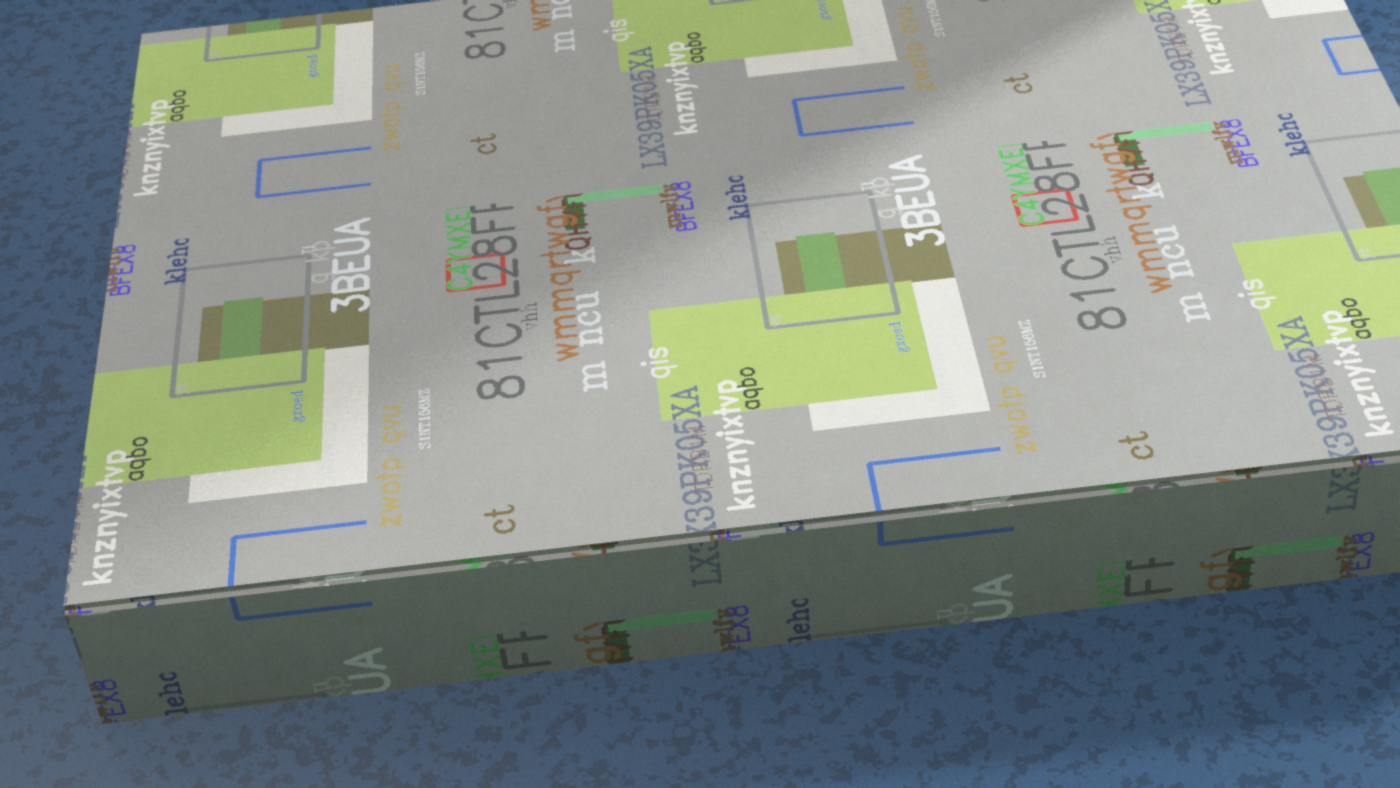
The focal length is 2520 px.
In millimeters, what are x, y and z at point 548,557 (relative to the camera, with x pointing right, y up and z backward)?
(-20, -21, -330)

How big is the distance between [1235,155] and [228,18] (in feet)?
0.644

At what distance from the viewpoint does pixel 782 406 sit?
1.140 ft

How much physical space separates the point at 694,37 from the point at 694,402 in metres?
0.091

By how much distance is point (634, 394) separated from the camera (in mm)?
352

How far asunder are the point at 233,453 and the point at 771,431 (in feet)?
0.245

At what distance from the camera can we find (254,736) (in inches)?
13.37

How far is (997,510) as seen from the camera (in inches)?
13.06

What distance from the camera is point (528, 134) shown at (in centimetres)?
40.0

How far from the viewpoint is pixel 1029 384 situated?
347mm

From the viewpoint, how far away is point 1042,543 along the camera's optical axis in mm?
336

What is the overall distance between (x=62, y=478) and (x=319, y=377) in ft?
0.163

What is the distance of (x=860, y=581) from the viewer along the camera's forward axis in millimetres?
338

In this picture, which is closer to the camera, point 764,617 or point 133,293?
point 764,617

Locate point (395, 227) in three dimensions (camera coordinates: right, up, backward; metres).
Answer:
(-0.047, 0.025, -0.384)

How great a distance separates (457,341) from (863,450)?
0.064 meters

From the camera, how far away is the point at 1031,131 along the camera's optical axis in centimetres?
39.1

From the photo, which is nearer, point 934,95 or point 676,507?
point 676,507

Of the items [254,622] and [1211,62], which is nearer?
[254,622]

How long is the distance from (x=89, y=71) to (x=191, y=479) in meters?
0.145

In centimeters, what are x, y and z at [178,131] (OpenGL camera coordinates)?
(-8.5, 4.3, -40.8)
